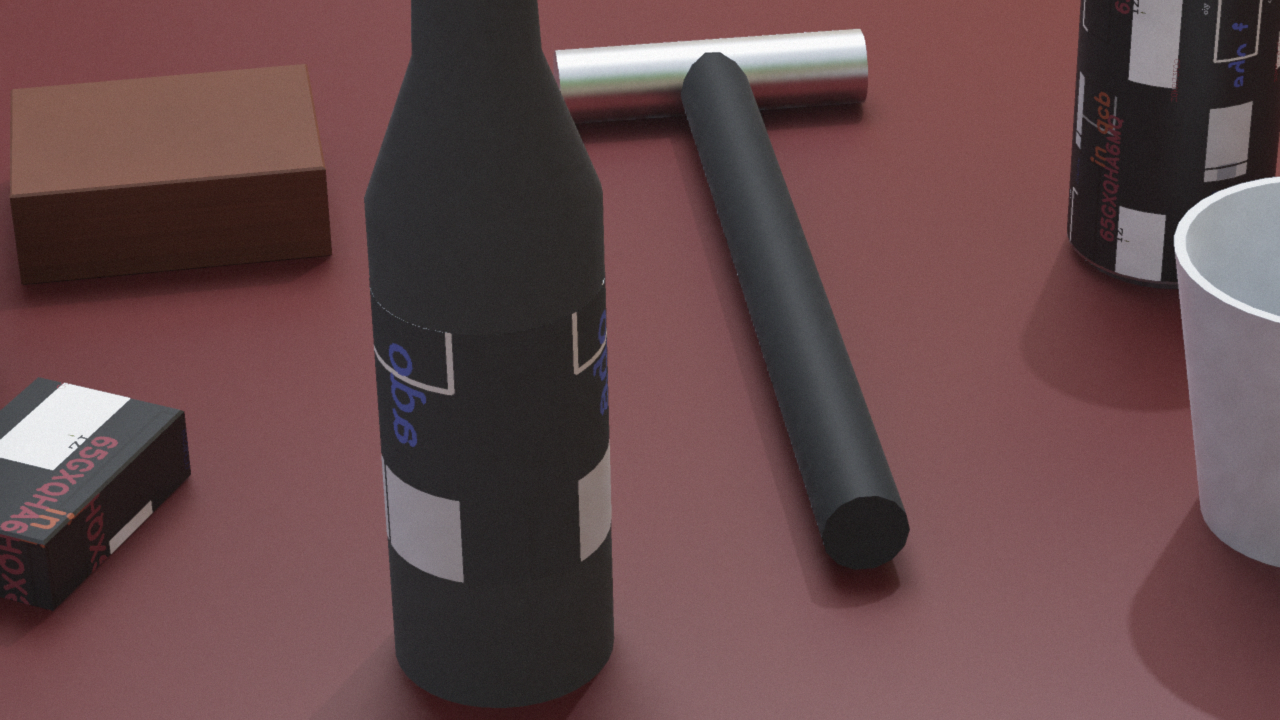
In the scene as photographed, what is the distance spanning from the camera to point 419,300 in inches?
30.79

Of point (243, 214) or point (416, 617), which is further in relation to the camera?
point (243, 214)

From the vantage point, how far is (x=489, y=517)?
0.810 metres

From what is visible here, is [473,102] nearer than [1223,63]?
Yes

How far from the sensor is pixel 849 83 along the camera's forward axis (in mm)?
1130

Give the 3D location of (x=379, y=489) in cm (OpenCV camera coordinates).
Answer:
(-7.7, 3.8, 93.3)

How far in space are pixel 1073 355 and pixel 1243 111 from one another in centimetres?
9.3

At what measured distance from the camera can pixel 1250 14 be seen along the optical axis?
97.6cm

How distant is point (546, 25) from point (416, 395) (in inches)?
16.98

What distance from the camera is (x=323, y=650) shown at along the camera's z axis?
2.838ft

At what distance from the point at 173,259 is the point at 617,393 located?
167mm

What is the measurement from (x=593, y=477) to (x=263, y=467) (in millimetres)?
158

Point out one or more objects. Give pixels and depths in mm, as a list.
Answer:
- hammer (768,243): 1005 mm

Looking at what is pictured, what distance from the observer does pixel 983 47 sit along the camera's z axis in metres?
1.184

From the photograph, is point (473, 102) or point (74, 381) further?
point (74, 381)

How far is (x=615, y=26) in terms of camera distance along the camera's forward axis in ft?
3.953

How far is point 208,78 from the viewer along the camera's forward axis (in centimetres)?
109.5

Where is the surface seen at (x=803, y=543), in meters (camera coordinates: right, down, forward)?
(0.047, 0.052, 0.905)
